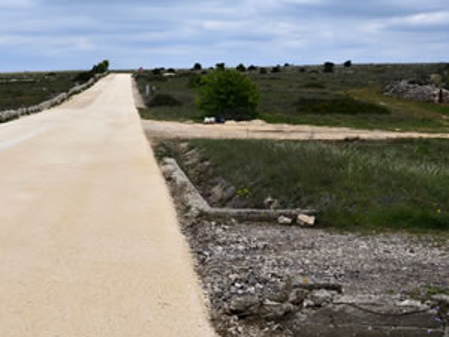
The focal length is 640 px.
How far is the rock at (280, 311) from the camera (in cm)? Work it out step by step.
Endpoints: (261, 306), (296, 309)
Physical size ≈ 31.5 cm
Apparent size = √((296 − 261)² + (309 − 306)²) = 35 px
Distance = focal length × physical size ÷ apparent size = 640 × 31.5 ÷ 35 = 576.0 cm
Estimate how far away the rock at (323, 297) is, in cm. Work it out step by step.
Endpoints: (306, 299), (337, 295)
Physical size ≈ 28.5 cm
Apparent size = √((337 − 306)² + (299 − 295)²) = 31 px
Distance = focal length × physical size ÷ apparent size = 640 × 28.5 ÷ 31 = 588.4 cm
